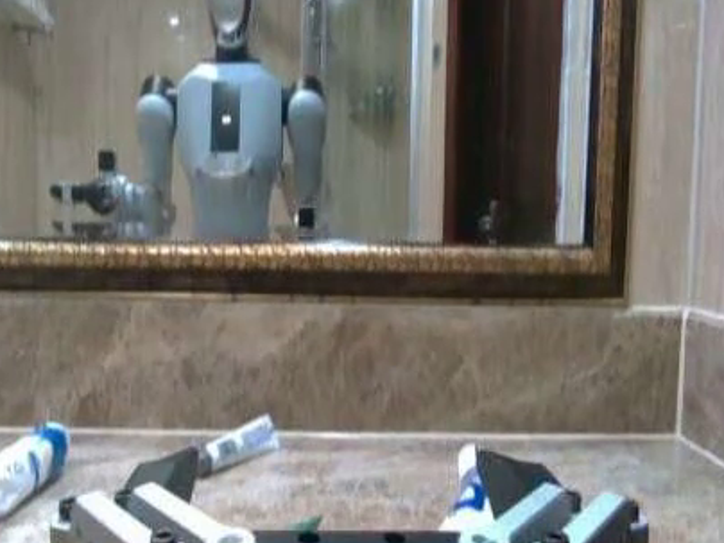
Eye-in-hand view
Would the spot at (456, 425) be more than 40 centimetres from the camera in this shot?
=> yes
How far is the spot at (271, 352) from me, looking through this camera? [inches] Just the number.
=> 28.0
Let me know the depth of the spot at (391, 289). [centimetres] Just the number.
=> 72.2
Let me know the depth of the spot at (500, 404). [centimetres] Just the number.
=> 74.6
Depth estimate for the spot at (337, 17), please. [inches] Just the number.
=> 93.1
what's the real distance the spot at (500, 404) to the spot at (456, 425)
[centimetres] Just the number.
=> 5.9
